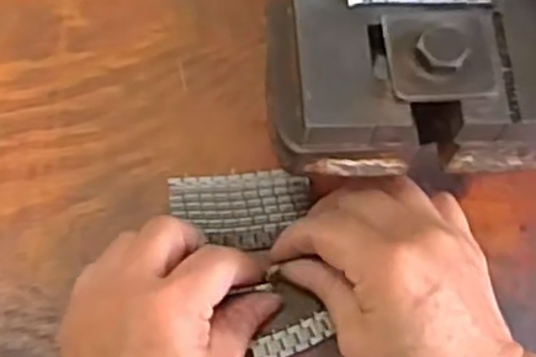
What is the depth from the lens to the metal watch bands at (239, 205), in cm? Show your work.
Edges: (169, 211), (312, 199)
True size across the view ≈ 6.9 cm
Size in the image = √((312 - 169)² + (211 - 199)²) = 144 px
Focal length ≈ 820 px
Distance = focal length · true size / size in the image = 820 · 6.9 / 144 = 39.3 cm
